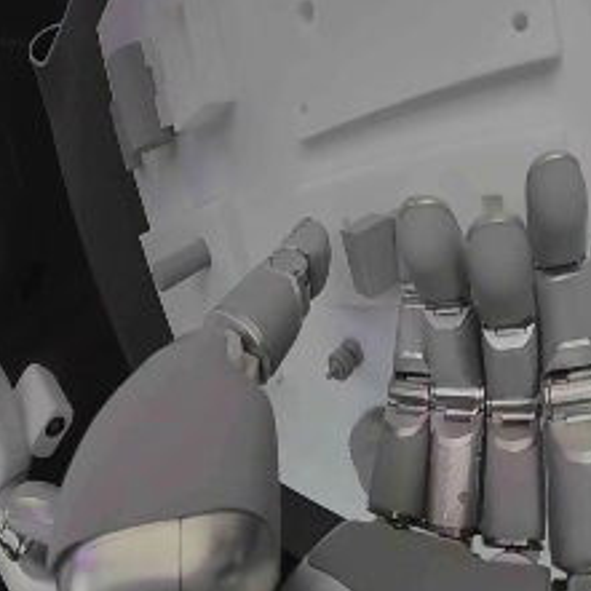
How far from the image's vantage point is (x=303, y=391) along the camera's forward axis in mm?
239

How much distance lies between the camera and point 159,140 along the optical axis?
9.06 inches

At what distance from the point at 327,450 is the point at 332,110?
182 mm

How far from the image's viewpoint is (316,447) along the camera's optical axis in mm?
256

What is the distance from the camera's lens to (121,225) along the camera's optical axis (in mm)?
380

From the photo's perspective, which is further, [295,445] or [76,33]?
[76,33]

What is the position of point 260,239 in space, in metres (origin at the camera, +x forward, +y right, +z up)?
(0.211, -0.020, 0.026)

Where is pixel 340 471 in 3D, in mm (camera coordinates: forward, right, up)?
(246, 31, -100)

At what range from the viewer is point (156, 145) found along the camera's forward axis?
240mm

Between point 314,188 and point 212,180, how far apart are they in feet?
0.299

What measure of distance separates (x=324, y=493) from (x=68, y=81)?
1.577 ft

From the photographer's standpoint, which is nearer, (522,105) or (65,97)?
(522,105)

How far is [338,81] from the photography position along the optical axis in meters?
0.133

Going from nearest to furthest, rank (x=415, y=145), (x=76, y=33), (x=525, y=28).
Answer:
(x=525, y=28) < (x=415, y=145) < (x=76, y=33)

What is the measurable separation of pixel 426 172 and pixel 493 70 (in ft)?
0.121

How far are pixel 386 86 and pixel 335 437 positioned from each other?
178 millimetres

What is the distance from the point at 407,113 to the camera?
0.410 feet

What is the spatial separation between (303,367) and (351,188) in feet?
0.360

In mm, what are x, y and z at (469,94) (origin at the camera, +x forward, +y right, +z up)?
(107, 56, 55)

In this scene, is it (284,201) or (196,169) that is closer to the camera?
(284,201)

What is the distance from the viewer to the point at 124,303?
1.526 feet

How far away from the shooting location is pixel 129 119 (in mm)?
221

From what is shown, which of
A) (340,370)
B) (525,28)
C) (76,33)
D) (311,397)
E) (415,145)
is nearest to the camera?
(525,28)
